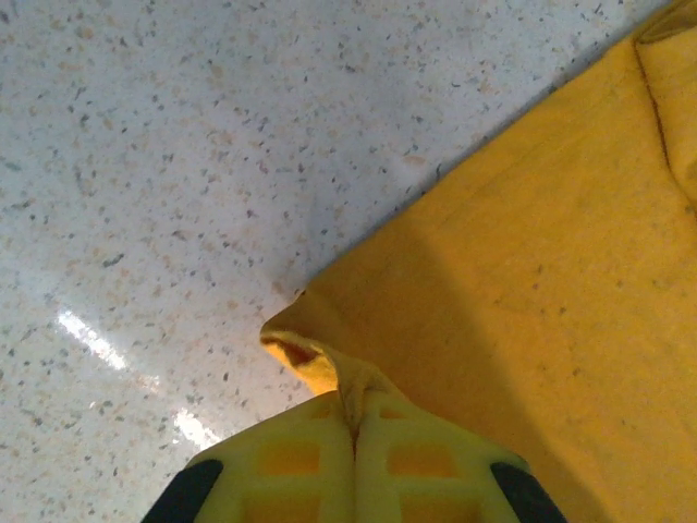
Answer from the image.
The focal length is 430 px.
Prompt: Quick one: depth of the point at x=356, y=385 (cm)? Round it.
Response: About 9 cm from the camera.

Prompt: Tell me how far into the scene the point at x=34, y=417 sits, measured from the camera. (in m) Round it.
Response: Looks like 0.15 m.

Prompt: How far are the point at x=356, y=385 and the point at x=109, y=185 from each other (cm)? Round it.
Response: It's about 11 cm.

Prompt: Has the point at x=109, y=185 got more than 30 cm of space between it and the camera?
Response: No

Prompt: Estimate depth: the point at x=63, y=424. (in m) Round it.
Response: Maybe 0.15 m.

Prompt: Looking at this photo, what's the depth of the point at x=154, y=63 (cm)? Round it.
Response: It's about 14 cm away.

